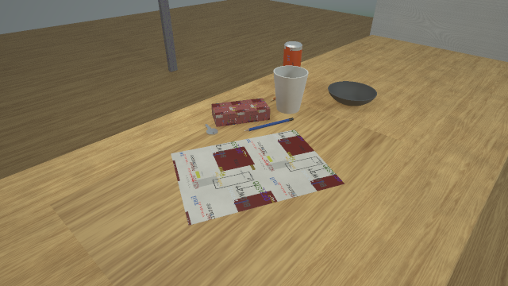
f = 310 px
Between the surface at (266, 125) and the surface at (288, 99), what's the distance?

0.095 m

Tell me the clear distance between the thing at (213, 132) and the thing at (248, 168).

0.042 m

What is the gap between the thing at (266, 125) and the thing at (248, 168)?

0.028 m

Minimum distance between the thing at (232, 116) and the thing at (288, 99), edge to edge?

0.033 m

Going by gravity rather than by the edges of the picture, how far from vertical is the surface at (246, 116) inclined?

0 deg

